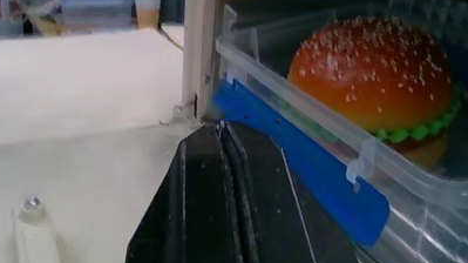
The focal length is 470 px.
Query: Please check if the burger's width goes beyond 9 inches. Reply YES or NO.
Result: NO
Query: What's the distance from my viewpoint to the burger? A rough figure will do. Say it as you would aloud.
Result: ten inches
